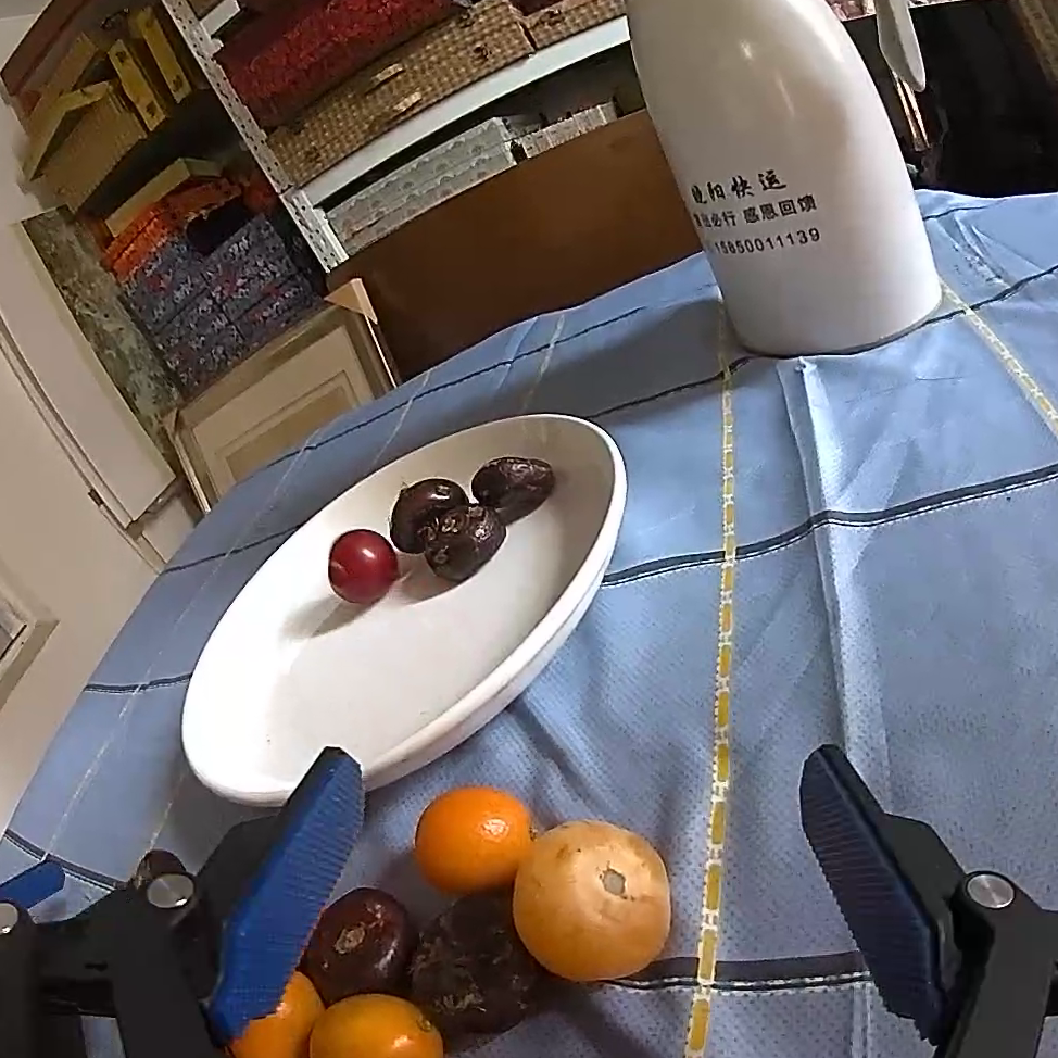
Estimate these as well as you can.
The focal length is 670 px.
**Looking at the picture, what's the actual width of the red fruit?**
3.8 cm.

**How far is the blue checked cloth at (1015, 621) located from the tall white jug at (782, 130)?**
26.1 cm.

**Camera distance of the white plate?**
28.9 cm.

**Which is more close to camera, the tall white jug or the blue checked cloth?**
The blue checked cloth.

